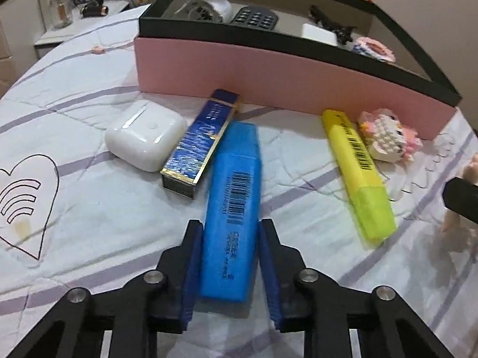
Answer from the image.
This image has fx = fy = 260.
Input: Seen in the photo, is the blue foil box seen at (186, 164) positioned left or right of the yellow highlighter seen at (364, 186)? Return JSON.
Output: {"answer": "left"}
Input: The yellow highlighter seen at (364, 186) is where the blue highlighter seen at (232, 213) has to end up. Which way does it move, left or right? Return JSON.
Output: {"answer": "right"}
Input: At a 1 centimeter opening, is the blue highlighter seen at (232, 213) too wide for the gripper fingers? Return JSON.
Output: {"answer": true}
Input: Based on the image, is the blue foil box seen at (186, 164) more than 3.1 centimeters across? Return JSON.
Output: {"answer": false}
